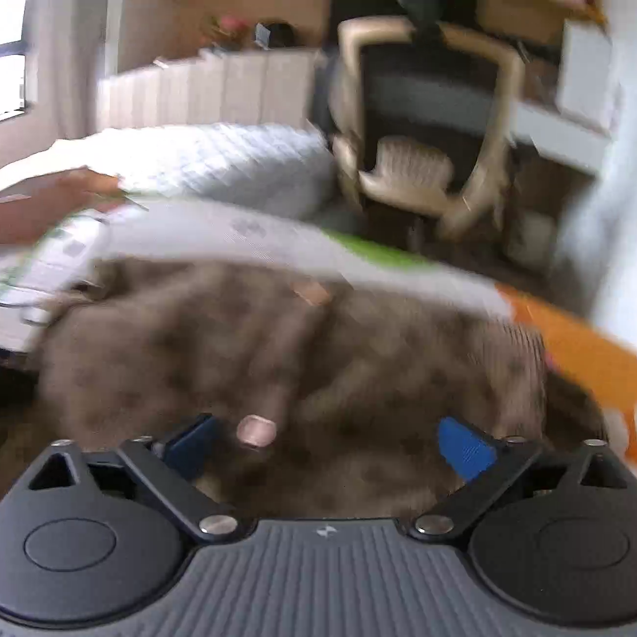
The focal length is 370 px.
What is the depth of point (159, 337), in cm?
16.7
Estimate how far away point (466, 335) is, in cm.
17.1
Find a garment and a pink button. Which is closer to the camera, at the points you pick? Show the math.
Garment: pixel (273, 353), depth ≈ 16.5 cm
Pink button: pixel (257, 430), depth ≈ 14.4 cm
Comparison: 14.4 < 16.5
Closer to the camera: pink button
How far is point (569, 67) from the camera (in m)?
0.85
